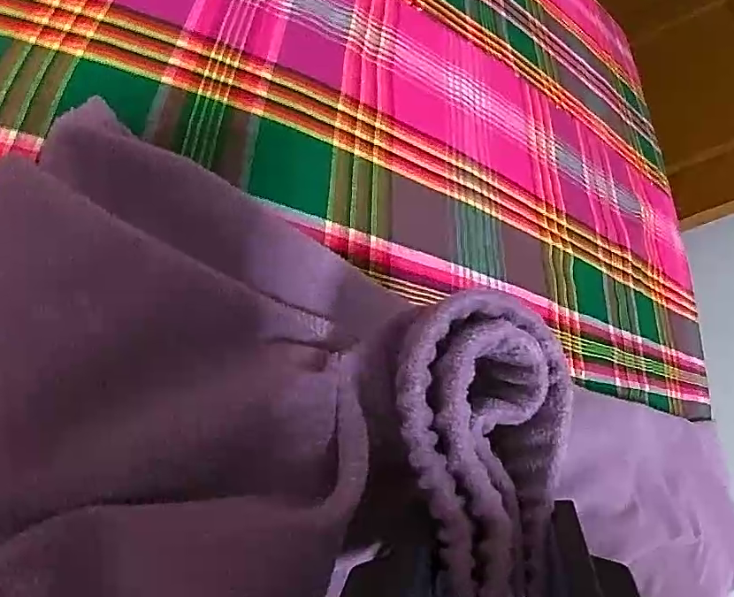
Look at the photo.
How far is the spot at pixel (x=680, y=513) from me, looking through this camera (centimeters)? Around 27.5 cm.
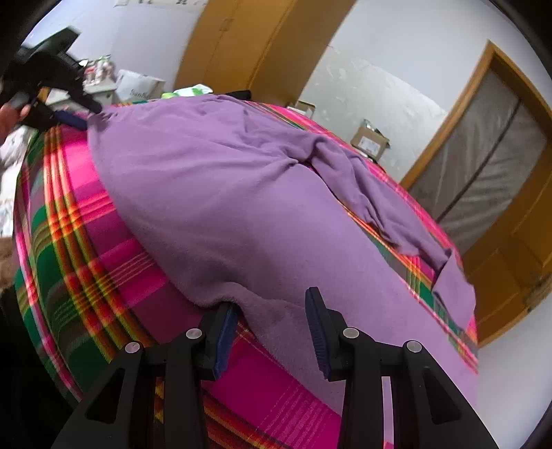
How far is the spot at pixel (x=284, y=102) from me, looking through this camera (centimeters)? Around 128.9 cm.
